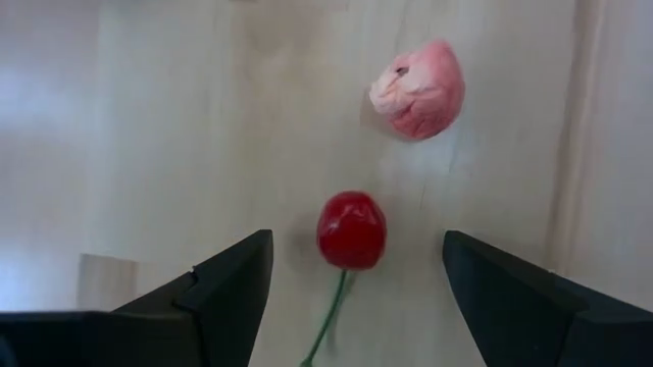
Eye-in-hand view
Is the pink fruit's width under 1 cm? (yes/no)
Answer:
No.
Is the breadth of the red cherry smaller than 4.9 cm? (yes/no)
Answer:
Yes.
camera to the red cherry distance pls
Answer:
9.7 cm.
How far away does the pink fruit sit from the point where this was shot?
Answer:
9.1 cm.
